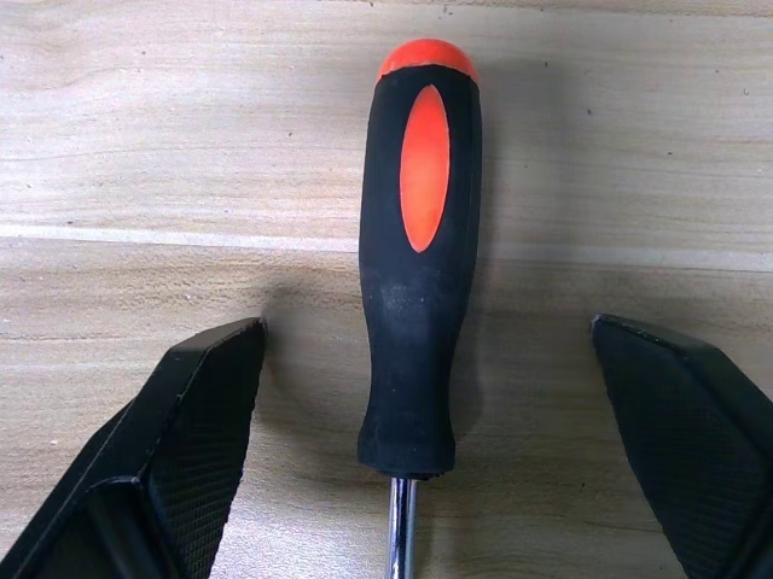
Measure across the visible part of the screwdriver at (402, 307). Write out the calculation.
True size: about 2.0 cm
Opposite edges: (362, 305), (465, 312)
Apparent size = sqrt((465 - 362)^2 + (312 - 305)^2) = 103 px
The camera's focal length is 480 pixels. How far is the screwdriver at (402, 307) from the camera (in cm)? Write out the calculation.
Distance from the camera = focal length * true size / apparent size = 480 * 2.0 / 103 = 9.3 cm
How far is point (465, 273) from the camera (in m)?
0.090
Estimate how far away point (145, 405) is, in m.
0.065
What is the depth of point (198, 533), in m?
0.068
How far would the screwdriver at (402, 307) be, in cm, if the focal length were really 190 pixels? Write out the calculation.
Distance from the camera = focal length * true size / apparent size = 190 * 2.0 / 103 = 3.7 cm
